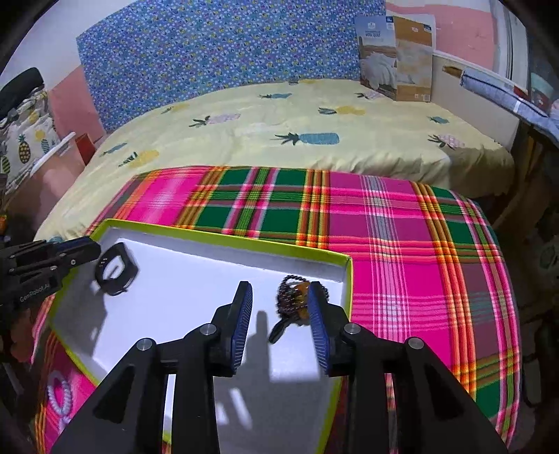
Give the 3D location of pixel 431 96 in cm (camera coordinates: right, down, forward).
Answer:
(91.8, -82.7, 83.9)

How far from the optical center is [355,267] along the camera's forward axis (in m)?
0.174

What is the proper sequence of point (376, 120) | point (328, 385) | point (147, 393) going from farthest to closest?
point (376, 120), point (328, 385), point (147, 393)

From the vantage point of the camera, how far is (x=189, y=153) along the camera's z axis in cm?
52.4

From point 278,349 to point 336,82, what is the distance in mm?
1397

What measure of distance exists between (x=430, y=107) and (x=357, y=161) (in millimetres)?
955

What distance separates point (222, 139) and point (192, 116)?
404 millimetres

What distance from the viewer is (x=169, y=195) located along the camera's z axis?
10.60 inches

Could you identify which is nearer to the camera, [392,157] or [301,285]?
[301,285]

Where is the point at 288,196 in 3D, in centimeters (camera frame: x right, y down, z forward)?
(1.1, -4.3, 24.1)

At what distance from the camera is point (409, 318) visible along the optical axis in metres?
0.137

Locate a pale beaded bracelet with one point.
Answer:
[58, 395]

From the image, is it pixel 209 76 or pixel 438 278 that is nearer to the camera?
pixel 438 278

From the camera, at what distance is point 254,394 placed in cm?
11.4

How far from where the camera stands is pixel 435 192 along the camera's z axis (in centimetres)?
22.3

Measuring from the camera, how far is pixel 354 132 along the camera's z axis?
534 mm

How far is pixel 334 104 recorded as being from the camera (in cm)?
74.5

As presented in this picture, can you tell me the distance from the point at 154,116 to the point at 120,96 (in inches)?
14.04
